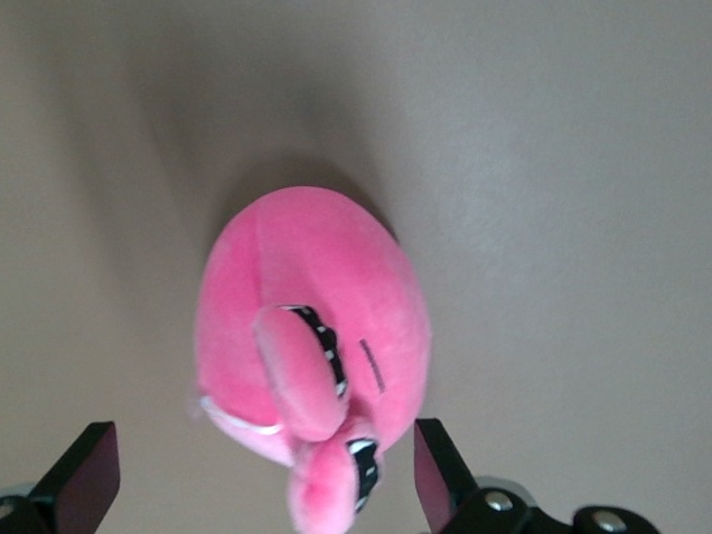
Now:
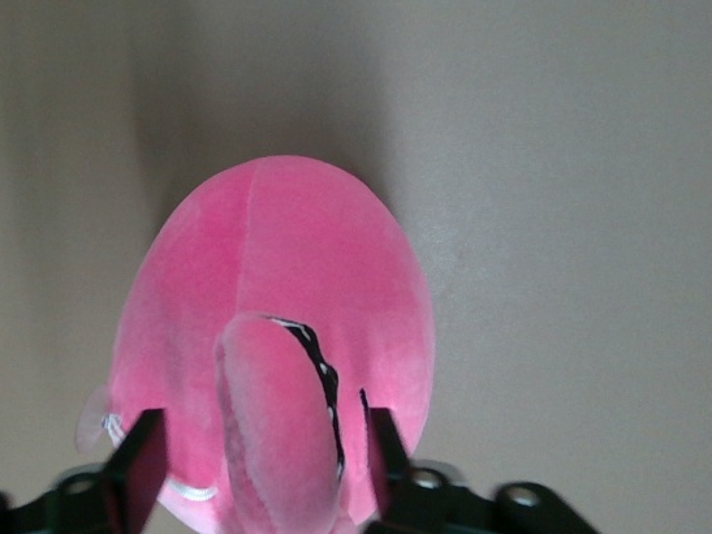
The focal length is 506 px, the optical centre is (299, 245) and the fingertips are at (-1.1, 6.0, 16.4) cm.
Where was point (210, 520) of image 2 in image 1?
[280, 445]
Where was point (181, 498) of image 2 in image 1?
[260, 435]
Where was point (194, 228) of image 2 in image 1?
[227, 259]
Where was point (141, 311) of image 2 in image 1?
[206, 324]
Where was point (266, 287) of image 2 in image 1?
[280, 287]
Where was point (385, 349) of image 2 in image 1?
[373, 309]
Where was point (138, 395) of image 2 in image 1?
[218, 379]
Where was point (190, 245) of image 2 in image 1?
[227, 271]
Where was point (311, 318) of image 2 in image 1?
[313, 300]
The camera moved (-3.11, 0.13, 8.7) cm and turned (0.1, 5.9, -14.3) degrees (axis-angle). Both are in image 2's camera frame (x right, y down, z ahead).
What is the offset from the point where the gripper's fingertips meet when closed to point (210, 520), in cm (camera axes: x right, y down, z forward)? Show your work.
Same point in image 1: (280, 445)
Lens distortion: small
Without the rotation = (280, 445) rotated by (-0.1, -5.9, 14.3) degrees = (178, 431)
Disparity in y = 431 − 520 = -89 px
Pixels from centre = 431 − 245 = 186 px
Depth = (focal length × move down − pixels from centre × move ahead) ÷ disparity = (506 × 0.13 − 186 × 8.7) ÷ (-89) = (65.78 − 1618.2) ÷ (-89) = -1552.42 ÷ (-89) = 17.4 cm
Right of the camera = (x − centre x) × depth ÷ focal length = (210 − 299) × 17.4 ÷ 506 = -3.1 cm
Down from the camera = (y − centre y) × depth ÷ focal length = (520 − 245) × 17.4 ÷ 506 = 9.5 cm
From the fingertips = (right, down, depth) − fingertips = (-3.1, 9.5, 17.4) − (-1.1, 6.0, 16.4) = (-2.0, 3.5, 1.0) cm
Between the fingers? no
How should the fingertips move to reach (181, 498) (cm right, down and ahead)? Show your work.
Same point in image 1: (260, 435)
Lens distortion: small
Without the rotation = (260, 435) rotated by (-0.1, -5.9, 14.3) degrees = (160, 417)
Disparity in y = 417 − 498 = -81 px
Pixels from centre = 417 − 245 = 172 px
Depth = (focal length × move down − pixels from centre × move ahead) ÷ disparity = (506 × 0.13 − 172 × 8.7) ÷ (-81) = (65.78 − 1496.4) ÷ (-81) = -1430.62 ÷ (-81) = 17.7 cm
Right of the camera = (x − centre x) × depth ÷ focal length = (181 − 299) × 17.7 ÷ 506 = -4.1 cm
Down from the camera = (y − centre y) × depth ÷ focal length = (498 − 245) × 17.7 ÷ 506 = 8.8 cm
From the fingertips = (right, down, depth) − fingertips = (-4.1, 8.8, 17.7) − (-1.1, 6.0, 16.4) = (-3.0, 2.8, 1.3) cm
Between the fingers? no
